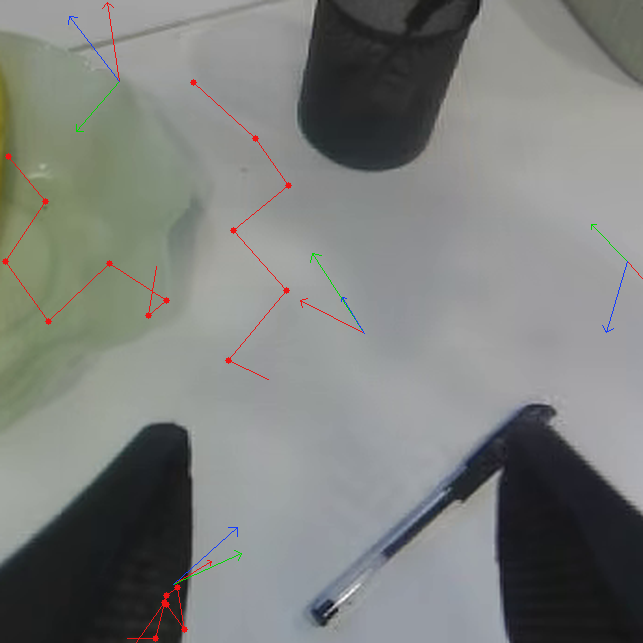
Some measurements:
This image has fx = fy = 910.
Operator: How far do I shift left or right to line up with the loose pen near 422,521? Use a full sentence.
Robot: Taken left-right from the claw, the loose pen near 422,521 is located 3.6 centimetres to the right.
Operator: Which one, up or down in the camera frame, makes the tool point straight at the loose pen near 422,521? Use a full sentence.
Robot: For the jaws to point directly at the loose pen near 422,521, the camera frame direction is down.
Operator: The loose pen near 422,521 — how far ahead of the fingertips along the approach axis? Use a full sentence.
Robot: Along the tool axis, the loose pen near 422,521 sits beyond the tool tip by 22.9 centimetres.
